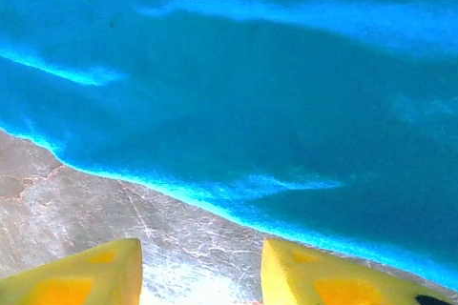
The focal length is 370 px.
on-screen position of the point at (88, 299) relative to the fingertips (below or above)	below
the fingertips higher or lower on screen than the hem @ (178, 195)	lower
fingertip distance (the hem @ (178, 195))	3.9 cm
